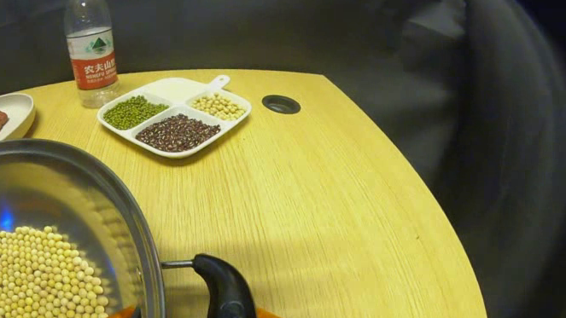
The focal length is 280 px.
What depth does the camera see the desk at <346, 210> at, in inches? 9.9 inches.
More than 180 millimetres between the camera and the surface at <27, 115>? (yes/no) Yes.
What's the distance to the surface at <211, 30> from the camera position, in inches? 16.5 inches.
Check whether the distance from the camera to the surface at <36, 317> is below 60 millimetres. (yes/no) No.
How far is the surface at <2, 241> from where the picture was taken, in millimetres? 120 millimetres.
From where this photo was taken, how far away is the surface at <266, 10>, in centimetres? 42.2 centimetres.
